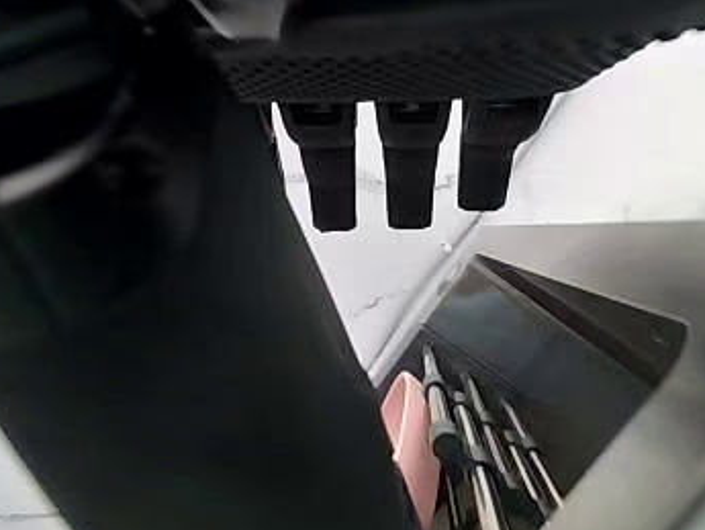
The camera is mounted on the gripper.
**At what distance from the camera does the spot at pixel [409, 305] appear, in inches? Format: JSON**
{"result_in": 21.8}

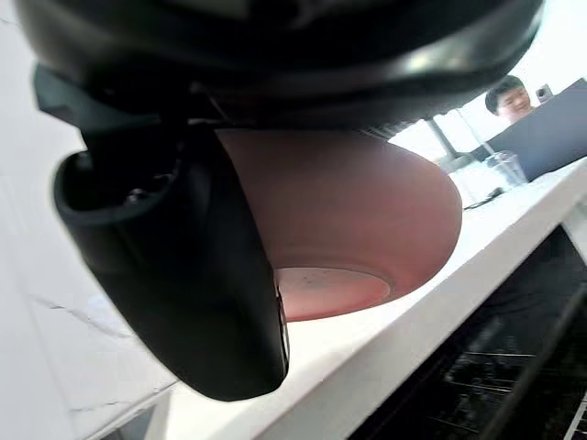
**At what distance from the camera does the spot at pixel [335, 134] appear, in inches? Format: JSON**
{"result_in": 3.0}

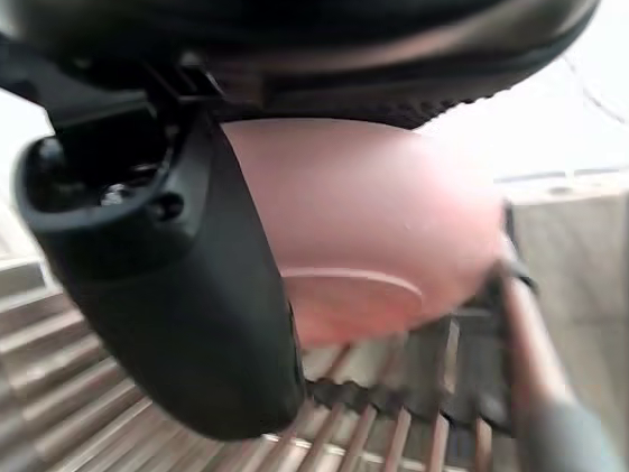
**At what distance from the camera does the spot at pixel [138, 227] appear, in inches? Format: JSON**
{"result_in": 1.9}

